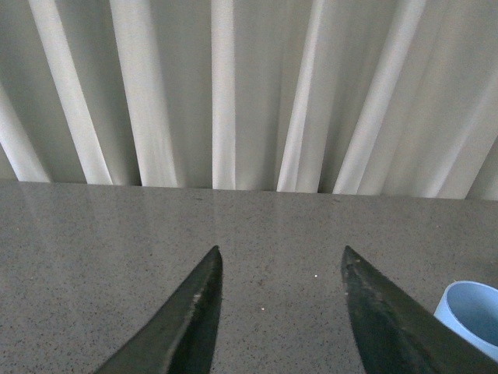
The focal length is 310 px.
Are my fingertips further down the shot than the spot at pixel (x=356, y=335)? No.
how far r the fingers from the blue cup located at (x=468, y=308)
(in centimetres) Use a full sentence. The distance separating the blue cup located at (x=468, y=308) from the fingertips is 33cm.
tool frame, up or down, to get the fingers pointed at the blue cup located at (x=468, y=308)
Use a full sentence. For pointing at the blue cup located at (x=468, y=308), the required vertical shift in the tool frame is down.
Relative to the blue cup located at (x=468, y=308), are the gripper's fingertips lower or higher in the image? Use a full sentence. The gripper's fingertips are higher in the image.
